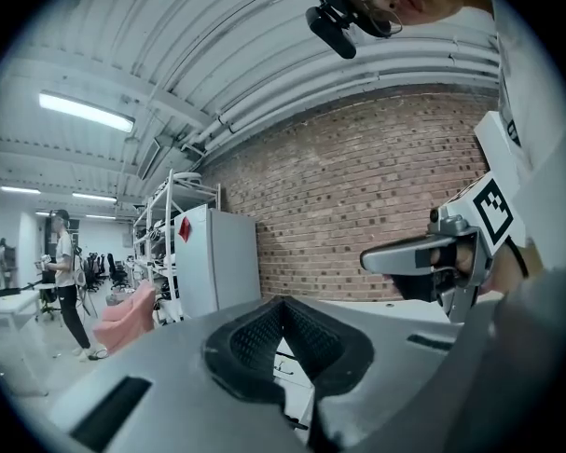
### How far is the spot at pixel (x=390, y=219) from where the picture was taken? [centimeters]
85.4 cm

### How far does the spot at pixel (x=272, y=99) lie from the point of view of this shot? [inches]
41.2 in

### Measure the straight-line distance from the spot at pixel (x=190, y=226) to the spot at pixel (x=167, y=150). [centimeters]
156.6 cm

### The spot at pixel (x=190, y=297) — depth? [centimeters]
88.8 cm

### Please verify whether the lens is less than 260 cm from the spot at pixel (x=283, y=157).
Yes

